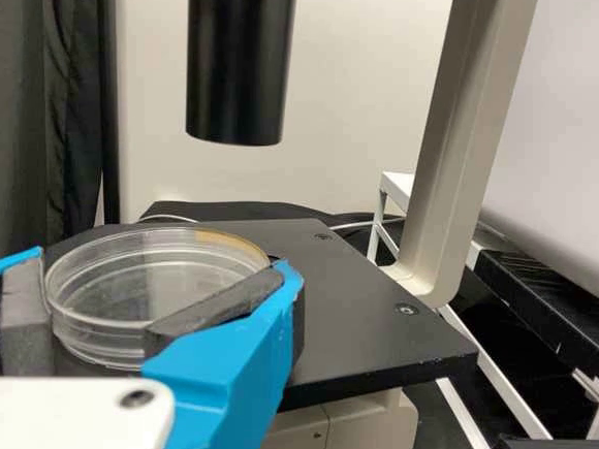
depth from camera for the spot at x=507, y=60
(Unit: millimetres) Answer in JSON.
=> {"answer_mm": 261}
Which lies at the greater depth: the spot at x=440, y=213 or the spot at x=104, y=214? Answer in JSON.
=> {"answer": "spot at x=104, y=214"}
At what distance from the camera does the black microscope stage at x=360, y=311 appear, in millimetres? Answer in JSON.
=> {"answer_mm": 246}
